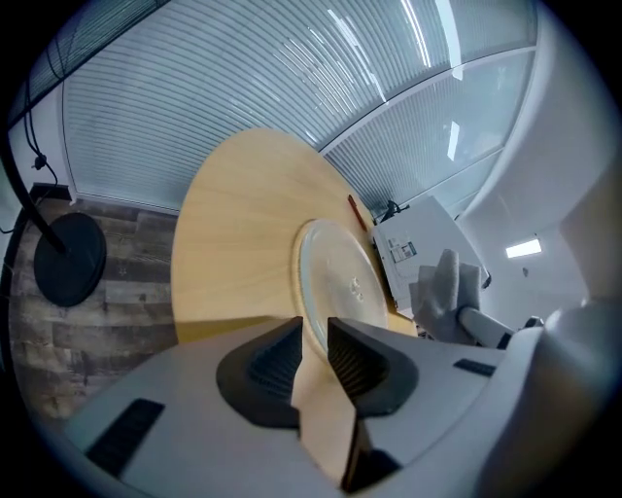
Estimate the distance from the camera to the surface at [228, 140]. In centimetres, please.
Roughly 15.1 cm.
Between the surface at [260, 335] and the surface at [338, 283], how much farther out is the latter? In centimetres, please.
Something like 10.9 cm.
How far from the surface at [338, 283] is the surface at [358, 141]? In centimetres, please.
Close to 73.4 cm.
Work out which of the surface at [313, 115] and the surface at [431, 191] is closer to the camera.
The surface at [313, 115] is closer.
